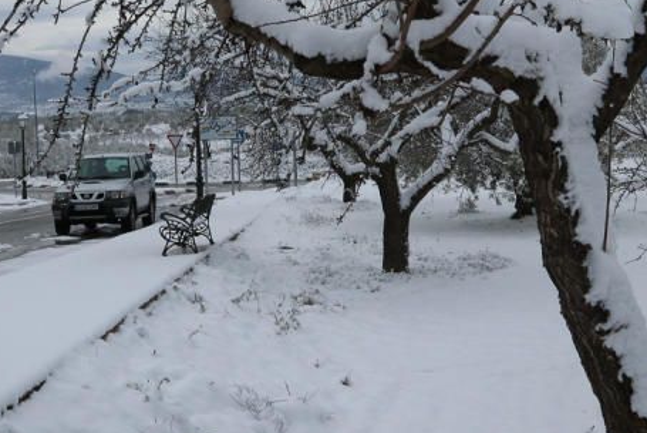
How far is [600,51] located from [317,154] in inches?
635

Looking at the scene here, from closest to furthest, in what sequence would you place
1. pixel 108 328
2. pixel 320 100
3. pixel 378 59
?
pixel 378 59
pixel 320 100
pixel 108 328

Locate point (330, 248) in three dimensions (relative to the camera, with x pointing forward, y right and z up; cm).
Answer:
(1722, 13, -67)

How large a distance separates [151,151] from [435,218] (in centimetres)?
1063

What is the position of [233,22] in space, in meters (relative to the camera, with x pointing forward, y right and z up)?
(2.91, -0.34, 0.74)

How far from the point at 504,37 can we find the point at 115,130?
2.05 m

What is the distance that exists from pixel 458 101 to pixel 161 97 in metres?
1.54

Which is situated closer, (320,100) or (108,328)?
(320,100)

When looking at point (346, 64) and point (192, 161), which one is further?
point (192, 161)

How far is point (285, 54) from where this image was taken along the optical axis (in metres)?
3.02

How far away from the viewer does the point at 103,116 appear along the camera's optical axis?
3049 millimetres

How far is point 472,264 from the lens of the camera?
49.4 ft

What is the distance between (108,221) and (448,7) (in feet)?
55.4

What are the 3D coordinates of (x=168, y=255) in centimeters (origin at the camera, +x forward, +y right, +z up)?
(1293, -259, -64)

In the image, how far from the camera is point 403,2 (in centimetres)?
308

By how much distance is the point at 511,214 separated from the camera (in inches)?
963

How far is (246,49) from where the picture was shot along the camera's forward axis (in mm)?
3332

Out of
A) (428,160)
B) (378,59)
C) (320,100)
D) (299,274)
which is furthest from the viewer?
(428,160)

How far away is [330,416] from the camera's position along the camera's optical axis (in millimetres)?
6693

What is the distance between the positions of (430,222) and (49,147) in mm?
21702

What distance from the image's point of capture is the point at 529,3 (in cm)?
303

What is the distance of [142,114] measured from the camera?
4.72 m

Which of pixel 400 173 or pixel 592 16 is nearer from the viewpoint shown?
pixel 592 16
